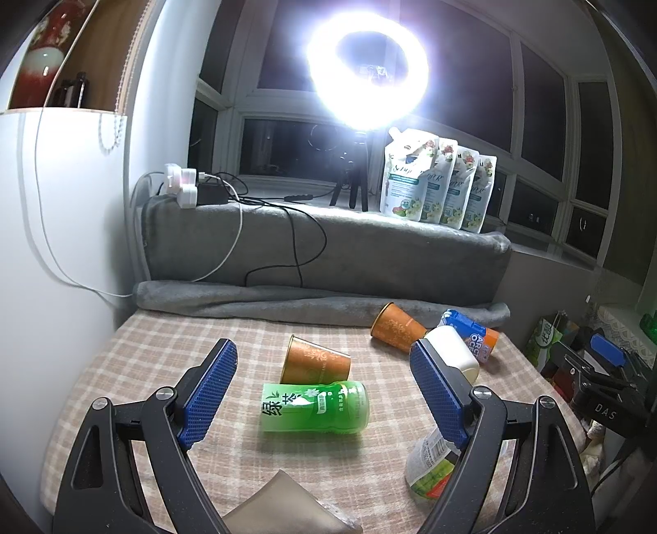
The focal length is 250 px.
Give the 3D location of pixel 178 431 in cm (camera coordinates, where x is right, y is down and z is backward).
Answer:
(-4.6, 5.0, -5.8)

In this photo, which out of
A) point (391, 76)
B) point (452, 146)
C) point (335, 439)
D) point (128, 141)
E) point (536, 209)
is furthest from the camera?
point (536, 209)

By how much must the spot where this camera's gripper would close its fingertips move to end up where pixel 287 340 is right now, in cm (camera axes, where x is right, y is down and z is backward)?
(-6.1, 7.8, -27.9)

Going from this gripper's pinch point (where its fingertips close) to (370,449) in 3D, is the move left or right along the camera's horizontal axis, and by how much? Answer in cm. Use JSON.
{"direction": "right", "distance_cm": 5.4}

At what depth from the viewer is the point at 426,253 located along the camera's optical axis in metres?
0.472

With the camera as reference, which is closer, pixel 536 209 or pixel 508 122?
pixel 508 122

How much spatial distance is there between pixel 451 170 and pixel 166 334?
689mm

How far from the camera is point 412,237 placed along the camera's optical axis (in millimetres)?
458

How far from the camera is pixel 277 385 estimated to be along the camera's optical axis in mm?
256

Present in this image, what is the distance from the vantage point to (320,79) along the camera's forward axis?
1.291ft

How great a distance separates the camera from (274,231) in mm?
434

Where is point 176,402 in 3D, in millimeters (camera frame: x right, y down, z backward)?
(-49, 43, -66)

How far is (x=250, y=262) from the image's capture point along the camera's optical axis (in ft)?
1.486

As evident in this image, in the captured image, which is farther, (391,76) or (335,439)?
(391,76)

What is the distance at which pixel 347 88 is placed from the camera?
42.1cm

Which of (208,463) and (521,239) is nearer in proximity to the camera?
(208,463)

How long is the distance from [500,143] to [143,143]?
1.654 meters

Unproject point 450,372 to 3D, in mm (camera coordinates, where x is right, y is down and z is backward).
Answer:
(48, 38, -83)

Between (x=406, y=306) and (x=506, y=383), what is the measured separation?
254 mm

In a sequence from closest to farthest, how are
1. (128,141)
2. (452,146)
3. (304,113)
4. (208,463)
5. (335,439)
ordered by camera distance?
(208,463), (335,439), (128,141), (452,146), (304,113)

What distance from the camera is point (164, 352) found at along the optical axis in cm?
32.4

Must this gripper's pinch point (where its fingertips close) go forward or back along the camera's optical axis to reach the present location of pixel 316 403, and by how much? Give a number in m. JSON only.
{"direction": "forward", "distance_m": 0.106}

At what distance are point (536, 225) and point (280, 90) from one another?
5.891ft

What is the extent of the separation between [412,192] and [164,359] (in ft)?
1.917

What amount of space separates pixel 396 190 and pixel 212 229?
0.406 m

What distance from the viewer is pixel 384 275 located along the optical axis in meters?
0.483

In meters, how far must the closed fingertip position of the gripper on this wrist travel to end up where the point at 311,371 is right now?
0.185
